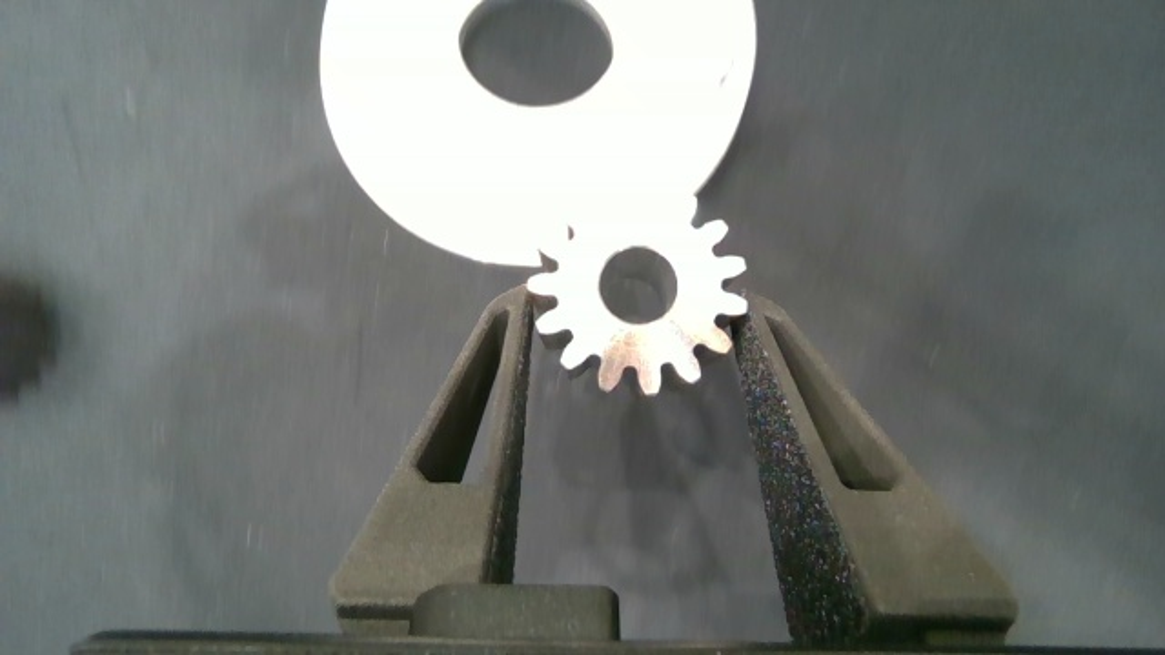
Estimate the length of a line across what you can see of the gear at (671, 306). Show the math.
Physical span ≈ 3.7 cm
Opposite edges: (546, 312), (746, 304)
Span in pixels = sqrt((746 - 546)^2 + (312 - 304)^2) = 200 px
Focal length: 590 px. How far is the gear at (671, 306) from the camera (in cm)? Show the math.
Distance = focal length * physical span / span in pixels = 590 * 3.7 / 200 = 10.9 cm
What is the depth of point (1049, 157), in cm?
19.0
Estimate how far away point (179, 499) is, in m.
0.18
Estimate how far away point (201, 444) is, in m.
0.18
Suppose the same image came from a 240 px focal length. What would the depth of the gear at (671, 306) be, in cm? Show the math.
Distance = focal length * physical span / span in pixels = 240 * 3.7 / 200 = 4.4 cm
